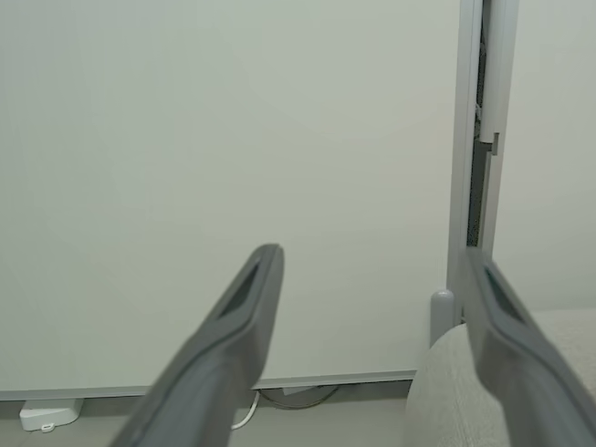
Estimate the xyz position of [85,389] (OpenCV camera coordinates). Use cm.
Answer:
(-37.2, 29.4, 84.3)

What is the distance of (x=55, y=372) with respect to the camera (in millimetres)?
834

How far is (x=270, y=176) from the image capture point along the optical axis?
67.8cm

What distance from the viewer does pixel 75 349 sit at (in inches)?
32.07

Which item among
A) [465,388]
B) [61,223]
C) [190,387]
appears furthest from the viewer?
[61,223]

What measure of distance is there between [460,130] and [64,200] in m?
0.592

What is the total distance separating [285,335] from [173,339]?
187 millimetres

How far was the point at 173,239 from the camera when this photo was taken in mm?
726

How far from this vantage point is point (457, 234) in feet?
2.242

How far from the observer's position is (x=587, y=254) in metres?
0.670

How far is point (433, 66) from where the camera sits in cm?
60.1

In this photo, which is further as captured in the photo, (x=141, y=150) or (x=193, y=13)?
(x=141, y=150)

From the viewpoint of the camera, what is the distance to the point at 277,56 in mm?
619

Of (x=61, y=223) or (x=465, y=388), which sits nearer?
(x=465, y=388)

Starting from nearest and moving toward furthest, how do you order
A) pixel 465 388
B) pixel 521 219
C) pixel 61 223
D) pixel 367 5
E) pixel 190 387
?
pixel 190 387 < pixel 465 388 < pixel 367 5 < pixel 521 219 < pixel 61 223

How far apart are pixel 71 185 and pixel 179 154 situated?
0.168 metres

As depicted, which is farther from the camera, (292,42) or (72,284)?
(72,284)

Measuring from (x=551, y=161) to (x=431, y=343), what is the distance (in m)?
0.365

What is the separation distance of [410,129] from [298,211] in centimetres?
20.9

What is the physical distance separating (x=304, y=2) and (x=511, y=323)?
0.600 m

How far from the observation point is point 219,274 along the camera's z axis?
2.429ft

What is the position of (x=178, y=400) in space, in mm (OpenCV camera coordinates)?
(-18, 27, 70)

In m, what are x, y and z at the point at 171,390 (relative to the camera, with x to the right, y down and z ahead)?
(-0.020, 0.026, 0.073)
